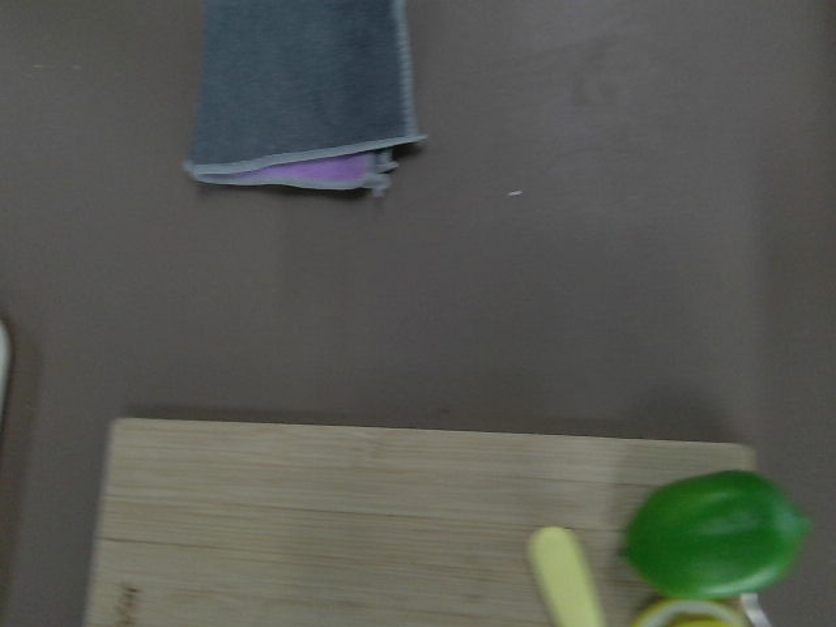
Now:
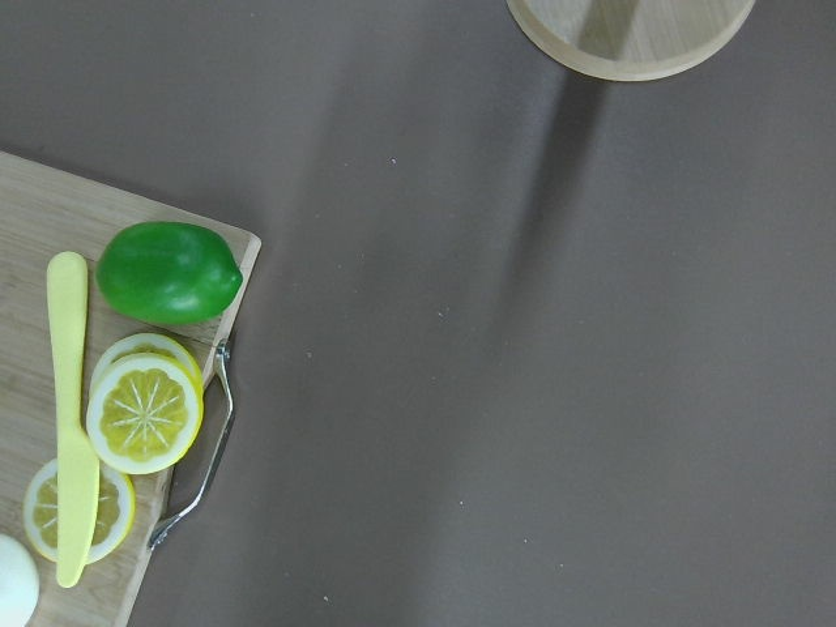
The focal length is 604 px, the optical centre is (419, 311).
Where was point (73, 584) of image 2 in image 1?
out of view
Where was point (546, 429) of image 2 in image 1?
out of view
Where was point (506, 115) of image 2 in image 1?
out of view
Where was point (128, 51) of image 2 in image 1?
[507, 280]
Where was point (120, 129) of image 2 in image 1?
[530, 367]
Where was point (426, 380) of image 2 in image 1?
out of view
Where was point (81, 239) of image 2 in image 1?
[552, 507]
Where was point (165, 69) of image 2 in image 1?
[555, 289]
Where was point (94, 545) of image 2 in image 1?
out of view
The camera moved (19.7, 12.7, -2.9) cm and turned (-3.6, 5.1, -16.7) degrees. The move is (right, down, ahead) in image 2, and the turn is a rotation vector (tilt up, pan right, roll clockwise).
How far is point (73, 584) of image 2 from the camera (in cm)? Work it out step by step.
Same point in image 1: out of view, so can't triangulate
Estimated depth ≈ 30.4 cm
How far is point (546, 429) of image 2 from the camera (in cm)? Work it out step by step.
Same point in image 1: out of view, so can't triangulate
Estimated depth ≈ 32.5 cm
